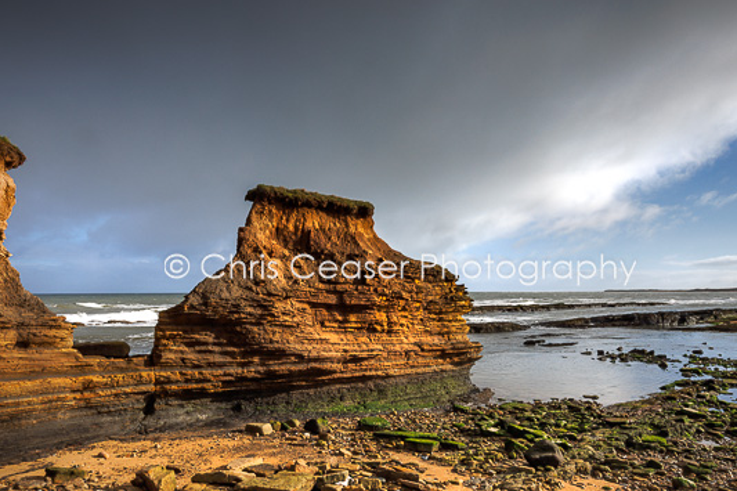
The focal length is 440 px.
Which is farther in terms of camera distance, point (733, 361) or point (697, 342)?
point (697, 342)

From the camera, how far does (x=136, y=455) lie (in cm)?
808

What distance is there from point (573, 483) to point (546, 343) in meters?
24.1

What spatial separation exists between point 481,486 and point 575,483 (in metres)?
1.71

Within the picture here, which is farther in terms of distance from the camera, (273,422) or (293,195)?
(293,195)

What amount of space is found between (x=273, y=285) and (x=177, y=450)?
4.17m

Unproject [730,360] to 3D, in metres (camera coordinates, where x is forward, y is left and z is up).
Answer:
(21.13, -18.78, -6.00)

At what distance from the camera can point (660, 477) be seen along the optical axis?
7.26m

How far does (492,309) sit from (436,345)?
56595mm

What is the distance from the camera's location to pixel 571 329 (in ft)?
130

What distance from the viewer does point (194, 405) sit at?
1023 cm

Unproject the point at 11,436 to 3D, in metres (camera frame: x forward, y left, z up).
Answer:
(7.98, 6.14, -3.36)

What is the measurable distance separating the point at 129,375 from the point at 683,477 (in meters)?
10.9

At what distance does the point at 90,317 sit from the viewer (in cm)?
4278

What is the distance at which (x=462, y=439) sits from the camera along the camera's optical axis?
9.47 meters

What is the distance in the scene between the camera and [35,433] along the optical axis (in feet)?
27.0

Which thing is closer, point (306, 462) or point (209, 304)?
point (306, 462)

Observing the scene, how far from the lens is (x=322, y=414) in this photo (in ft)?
37.5

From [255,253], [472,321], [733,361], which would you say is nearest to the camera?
[255,253]

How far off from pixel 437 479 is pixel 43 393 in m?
7.32

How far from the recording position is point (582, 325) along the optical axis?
4224 centimetres

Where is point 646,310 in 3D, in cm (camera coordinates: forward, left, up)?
(6213, -4154, -991)

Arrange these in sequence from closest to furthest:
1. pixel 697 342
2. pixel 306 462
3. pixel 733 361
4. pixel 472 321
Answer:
1. pixel 306 462
2. pixel 733 361
3. pixel 697 342
4. pixel 472 321
